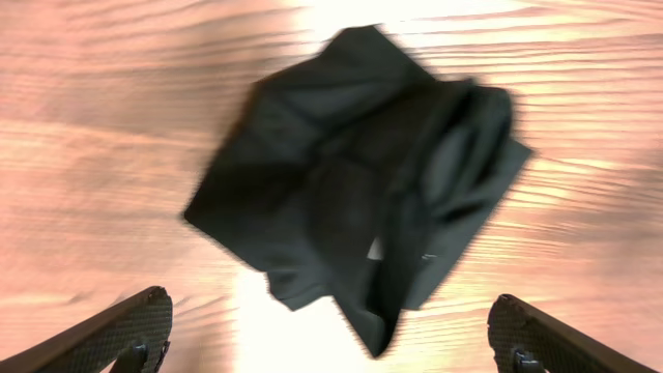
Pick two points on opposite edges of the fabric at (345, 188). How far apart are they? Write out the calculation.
Physical size ≈ 23.2 cm
Edges: (273, 294), (426, 72)
Size in pixels = √((426 − 273)² + (294 − 72)²) = 270 px
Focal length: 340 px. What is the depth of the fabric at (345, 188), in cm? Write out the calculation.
Distance = focal length × physical size / size in pixels = 340 × 23.2 / 270 = 29.2 cm
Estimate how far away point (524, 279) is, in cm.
37.0
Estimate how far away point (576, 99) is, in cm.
29.6
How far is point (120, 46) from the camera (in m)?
0.240
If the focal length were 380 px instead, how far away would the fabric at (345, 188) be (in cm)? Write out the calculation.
Distance = focal length × physical size / size in pixels = 380 × 23.2 / 270 = 32.7 cm
